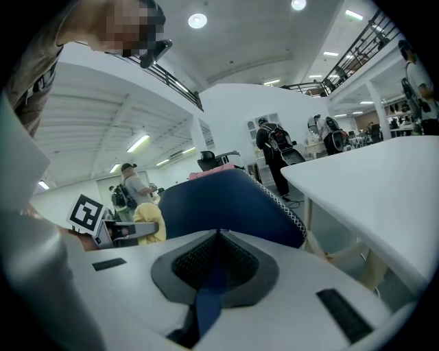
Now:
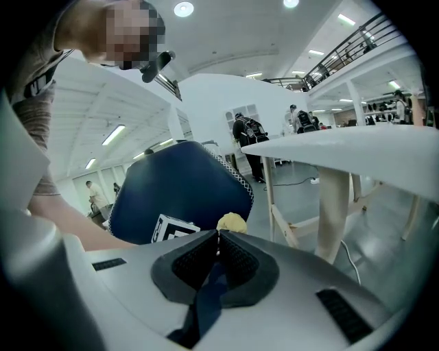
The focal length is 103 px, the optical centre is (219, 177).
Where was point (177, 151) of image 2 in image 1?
[220, 181]
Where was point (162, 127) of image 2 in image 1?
[184, 136]
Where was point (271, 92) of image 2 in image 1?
[292, 99]
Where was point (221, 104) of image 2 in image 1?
[243, 113]
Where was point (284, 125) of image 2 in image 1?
[307, 134]
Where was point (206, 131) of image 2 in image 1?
[228, 141]
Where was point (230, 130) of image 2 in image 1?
[253, 140]
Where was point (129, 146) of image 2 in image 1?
[152, 153]
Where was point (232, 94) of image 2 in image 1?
[253, 103]
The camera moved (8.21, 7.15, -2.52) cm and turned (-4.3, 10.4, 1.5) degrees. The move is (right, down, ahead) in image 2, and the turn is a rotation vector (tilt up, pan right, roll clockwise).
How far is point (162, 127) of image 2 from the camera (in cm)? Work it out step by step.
Match in image 1: (184, 136)
Lens distortion: too large to triangulate
Depth by eye ≈ 361.1 cm
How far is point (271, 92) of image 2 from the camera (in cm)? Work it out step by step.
Match in image 1: (292, 99)
Lens distortion: too large to triangulate
Depth by eye ≈ 255.5 cm
